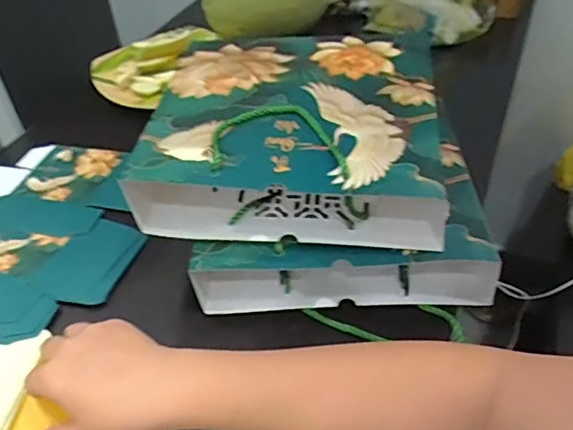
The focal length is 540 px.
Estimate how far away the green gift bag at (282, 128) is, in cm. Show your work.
Endpoints: (119, 185), (445, 187)
Actual span ≈ 30.8 cm
Span in pixels = √((445 − 119)² + (187 − 185)²) = 326 px
Depth = focal length × actual span / span in pixels = 540 × 30.8 / 326 = 51.0 cm
